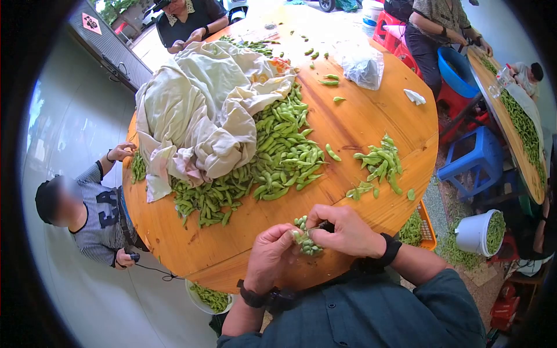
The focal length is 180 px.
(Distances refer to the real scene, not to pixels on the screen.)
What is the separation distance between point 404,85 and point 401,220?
38.7 cm

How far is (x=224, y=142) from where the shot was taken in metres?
0.306

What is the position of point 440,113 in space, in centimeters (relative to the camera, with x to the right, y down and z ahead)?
(136.1, -55.9, 114.3)

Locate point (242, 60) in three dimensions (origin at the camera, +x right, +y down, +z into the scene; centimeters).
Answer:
(-13.7, -31.4, 40.4)

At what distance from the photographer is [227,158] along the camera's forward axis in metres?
0.306

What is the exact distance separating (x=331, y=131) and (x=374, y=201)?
184mm

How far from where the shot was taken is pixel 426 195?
101.6 cm

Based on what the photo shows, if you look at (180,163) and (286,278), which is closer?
(180,163)

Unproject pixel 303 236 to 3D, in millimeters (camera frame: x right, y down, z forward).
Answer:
(18, 104, 283)

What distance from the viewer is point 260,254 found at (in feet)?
0.887

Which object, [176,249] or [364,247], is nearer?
[364,247]

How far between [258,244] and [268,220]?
83 mm

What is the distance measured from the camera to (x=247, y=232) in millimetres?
365

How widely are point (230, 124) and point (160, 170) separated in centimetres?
19.8

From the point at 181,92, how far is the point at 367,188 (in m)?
0.470

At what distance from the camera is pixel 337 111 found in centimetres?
41.2

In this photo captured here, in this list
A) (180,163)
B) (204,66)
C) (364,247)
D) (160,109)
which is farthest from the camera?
(204,66)

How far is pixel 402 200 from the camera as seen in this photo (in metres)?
0.334

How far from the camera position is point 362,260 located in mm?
288

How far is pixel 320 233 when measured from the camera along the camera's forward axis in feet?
0.861

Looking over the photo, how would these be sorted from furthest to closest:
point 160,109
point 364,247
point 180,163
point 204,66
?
1. point 204,66
2. point 160,109
3. point 180,163
4. point 364,247

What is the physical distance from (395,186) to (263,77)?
41.7cm

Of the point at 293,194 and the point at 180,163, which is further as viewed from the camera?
the point at 293,194
